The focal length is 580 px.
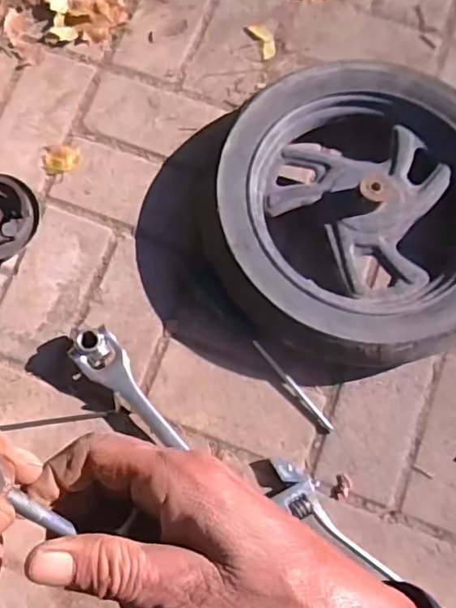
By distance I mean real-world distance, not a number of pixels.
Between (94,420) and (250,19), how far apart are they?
57.3 centimetres

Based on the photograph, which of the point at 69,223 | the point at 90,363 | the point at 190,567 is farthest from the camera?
the point at 69,223

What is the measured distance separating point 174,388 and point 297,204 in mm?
252

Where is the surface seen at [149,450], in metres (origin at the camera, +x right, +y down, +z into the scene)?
(-0.032, 0.058, 0.223)

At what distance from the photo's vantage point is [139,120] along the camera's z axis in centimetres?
75.4

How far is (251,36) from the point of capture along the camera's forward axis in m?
0.811

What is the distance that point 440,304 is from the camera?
0.659m

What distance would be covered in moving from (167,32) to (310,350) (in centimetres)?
46.4

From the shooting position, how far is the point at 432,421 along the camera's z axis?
26.95 inches

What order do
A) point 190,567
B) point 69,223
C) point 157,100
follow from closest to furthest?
point 190,567, point 69,223, point 157,100

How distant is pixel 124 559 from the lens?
20.3 centimetres

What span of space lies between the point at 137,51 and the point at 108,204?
21.9cm

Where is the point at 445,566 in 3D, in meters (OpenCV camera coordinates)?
(0.227, 0.281, 0.634)

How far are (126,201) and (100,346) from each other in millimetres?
197

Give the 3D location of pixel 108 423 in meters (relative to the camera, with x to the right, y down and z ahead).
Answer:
(-0.134, 0.134, 0.625)

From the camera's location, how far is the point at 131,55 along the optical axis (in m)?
0.776

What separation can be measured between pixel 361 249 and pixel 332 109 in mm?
186

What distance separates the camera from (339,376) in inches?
26.46

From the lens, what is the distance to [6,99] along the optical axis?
73.8 centimetres

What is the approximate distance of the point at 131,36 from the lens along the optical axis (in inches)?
30.84

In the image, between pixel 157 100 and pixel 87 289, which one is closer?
pixel 87 289

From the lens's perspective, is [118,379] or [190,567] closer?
[190,567]
